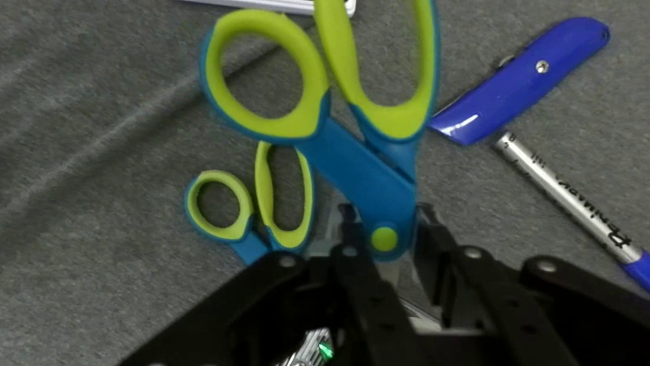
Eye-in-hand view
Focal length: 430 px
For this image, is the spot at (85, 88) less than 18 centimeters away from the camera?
No

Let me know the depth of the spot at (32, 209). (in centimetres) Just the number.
26.5

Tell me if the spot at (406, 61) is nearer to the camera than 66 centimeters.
Yes

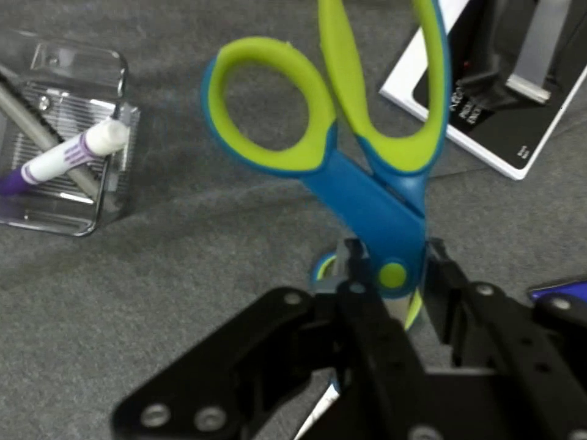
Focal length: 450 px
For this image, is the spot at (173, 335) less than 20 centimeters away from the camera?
No

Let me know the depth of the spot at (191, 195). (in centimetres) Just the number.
32.3

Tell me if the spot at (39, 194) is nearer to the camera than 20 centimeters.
No

